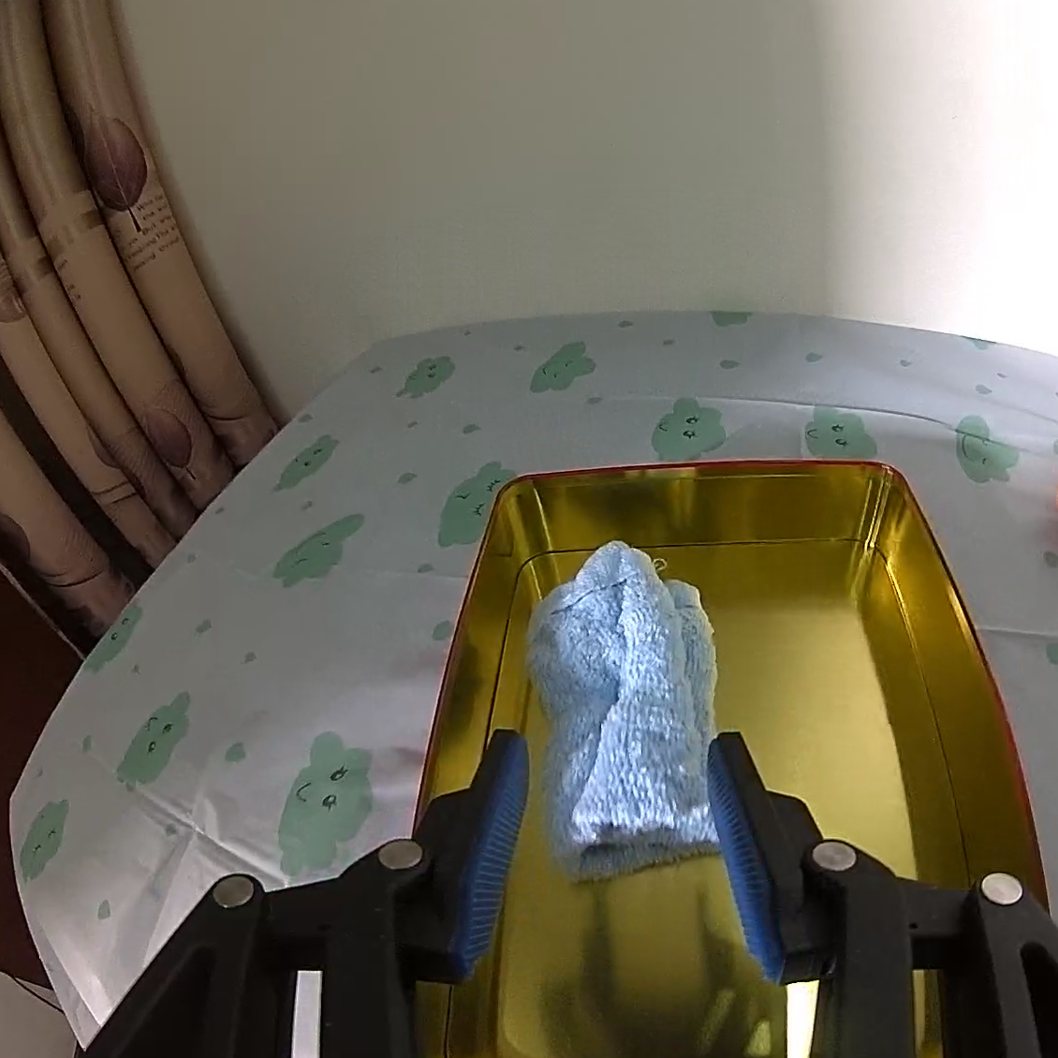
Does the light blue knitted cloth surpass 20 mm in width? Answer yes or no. Yes
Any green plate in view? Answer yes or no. No
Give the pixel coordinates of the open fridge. I can't see the open fridge here.
